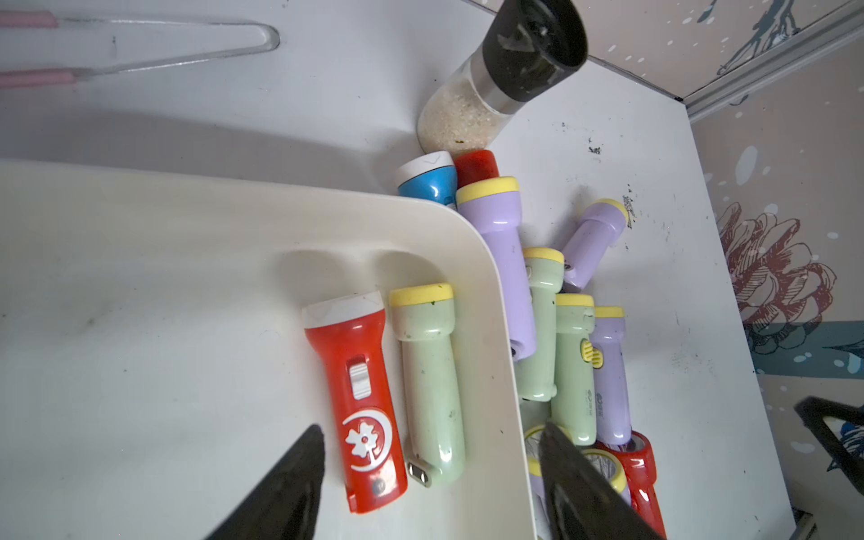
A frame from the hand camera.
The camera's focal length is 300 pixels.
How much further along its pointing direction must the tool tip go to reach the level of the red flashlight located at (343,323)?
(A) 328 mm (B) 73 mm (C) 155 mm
B
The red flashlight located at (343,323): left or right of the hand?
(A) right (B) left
B
